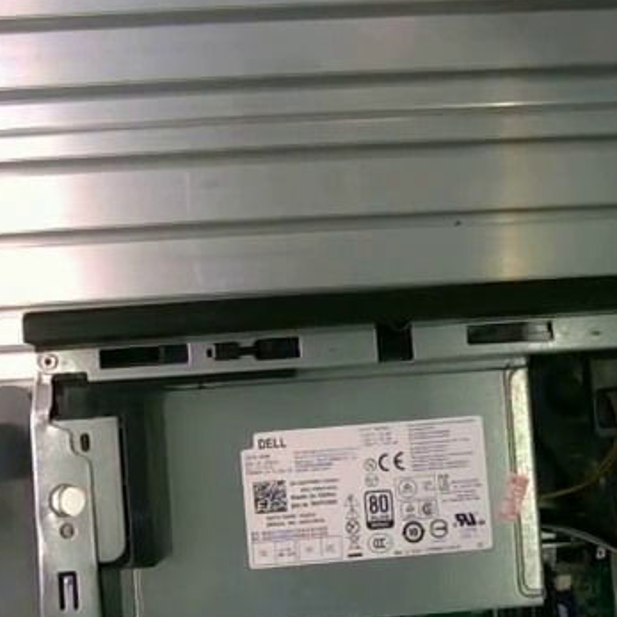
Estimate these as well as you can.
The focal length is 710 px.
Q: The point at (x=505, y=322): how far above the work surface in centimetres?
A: It's 16.4 centimetres up.
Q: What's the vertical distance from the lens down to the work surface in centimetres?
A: The camera is at 37.6 centimetres.
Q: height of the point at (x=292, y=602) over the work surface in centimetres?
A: Its height is 15.3 centimetres.
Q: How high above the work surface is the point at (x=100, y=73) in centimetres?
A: It's 0.0 centimetres up.
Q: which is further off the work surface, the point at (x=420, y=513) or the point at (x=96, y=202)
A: The point at (x=420, y=513) is higher.
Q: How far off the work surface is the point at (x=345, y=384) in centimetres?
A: Its height is 15.5 centimetres.
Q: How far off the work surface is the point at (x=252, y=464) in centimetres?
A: Its height is 15.4 centimetres.
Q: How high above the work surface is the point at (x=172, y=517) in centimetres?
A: It's 15.4 centimetres up.
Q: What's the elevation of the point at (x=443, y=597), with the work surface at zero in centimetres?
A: It's 15.3 centimetres up.
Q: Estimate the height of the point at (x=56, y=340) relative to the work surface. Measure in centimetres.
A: It's 16.7 centimetres up.
